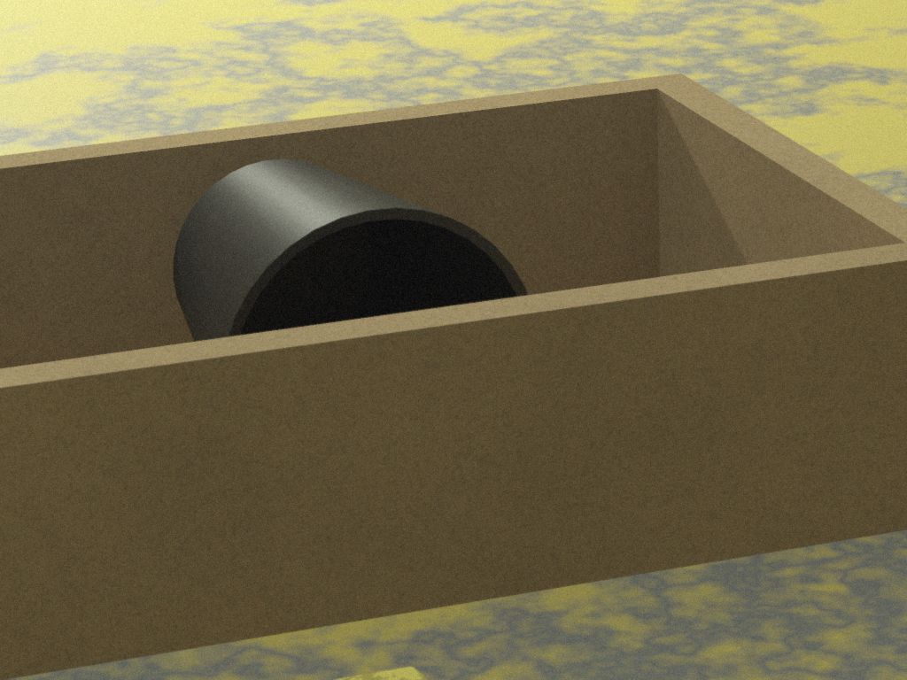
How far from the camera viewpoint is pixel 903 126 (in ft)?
4.24

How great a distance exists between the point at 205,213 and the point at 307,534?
0.475 feet

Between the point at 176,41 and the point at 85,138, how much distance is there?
0.489 ft

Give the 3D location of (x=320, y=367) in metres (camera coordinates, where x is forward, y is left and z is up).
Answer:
(0.850, 0.033, -0.007)

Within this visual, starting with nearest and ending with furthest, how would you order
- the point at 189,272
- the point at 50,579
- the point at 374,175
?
1. the point at 50,579
2. the point at 189,272
3. the point at 374,175

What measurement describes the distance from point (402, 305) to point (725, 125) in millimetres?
113

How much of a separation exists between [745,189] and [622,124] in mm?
69

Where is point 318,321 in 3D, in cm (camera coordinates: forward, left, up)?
(101.0, 3.9, 0.5)

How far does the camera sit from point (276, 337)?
2.799 ft

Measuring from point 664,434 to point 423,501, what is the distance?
0.07 metres

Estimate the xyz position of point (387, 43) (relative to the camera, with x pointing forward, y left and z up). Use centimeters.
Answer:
(143.5, 2.7, 12.2)

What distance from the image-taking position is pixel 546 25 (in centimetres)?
145.6

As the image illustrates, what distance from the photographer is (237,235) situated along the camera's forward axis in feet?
3.07

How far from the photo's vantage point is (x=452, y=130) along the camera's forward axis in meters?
1.05

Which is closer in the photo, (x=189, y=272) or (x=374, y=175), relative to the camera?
(x=189, y=272)

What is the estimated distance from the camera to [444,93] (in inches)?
53.44

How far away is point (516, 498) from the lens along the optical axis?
0.88 meters

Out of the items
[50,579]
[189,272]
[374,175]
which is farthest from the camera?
[374,175]

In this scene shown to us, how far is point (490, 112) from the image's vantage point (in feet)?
3.44

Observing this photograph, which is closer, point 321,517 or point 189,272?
point 321,517

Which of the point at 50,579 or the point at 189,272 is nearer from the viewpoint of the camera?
the point at 50,579

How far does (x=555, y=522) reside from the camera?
0.89 metres
